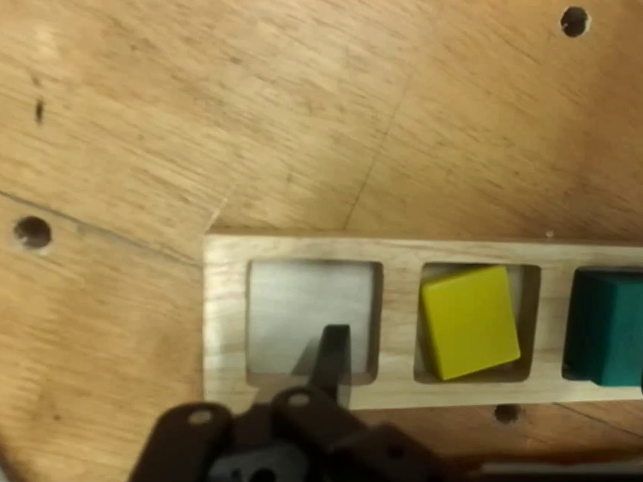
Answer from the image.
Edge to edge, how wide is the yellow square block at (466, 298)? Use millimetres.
Roughly 27 millimetres
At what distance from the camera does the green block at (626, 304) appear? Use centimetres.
Roughly 16.2 centimetres
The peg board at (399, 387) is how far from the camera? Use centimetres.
Roughly 17.2 centimetres
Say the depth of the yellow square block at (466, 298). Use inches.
Roughly 6.5 inches
